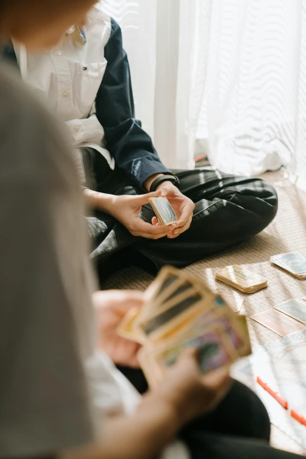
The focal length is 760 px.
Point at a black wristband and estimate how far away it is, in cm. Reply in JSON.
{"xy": [164, 179], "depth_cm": 146.2}
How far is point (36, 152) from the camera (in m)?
0.699
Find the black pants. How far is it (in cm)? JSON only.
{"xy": [206, 231], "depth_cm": 148.8}
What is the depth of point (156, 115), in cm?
190.0
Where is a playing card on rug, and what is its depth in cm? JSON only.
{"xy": [278, 322], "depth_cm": 128.6}
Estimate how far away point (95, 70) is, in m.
1.478
